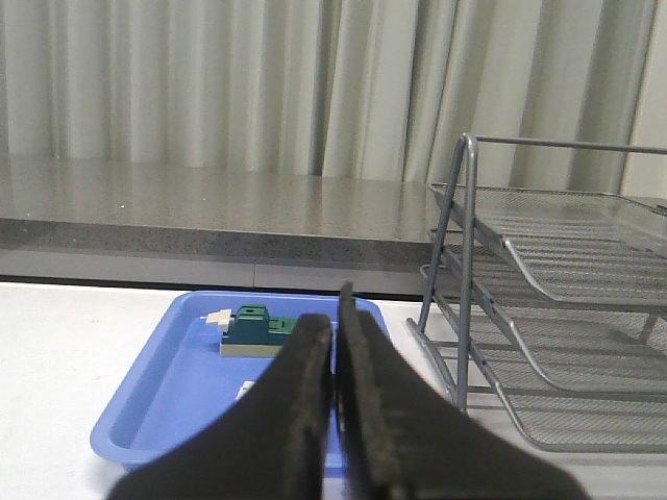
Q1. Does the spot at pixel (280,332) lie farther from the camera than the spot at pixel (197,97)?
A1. no

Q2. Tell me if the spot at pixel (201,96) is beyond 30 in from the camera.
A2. yes

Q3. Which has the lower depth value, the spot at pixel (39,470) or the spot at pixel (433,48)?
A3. Closer: the spot at pixel (39,470)

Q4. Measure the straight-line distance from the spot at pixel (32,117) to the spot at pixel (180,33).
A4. Straight line: 15.9 in.

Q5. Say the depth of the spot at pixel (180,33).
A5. Roughly 45.1 in from the viewpoint.

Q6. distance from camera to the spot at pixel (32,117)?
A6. Maybe 47.3 in.

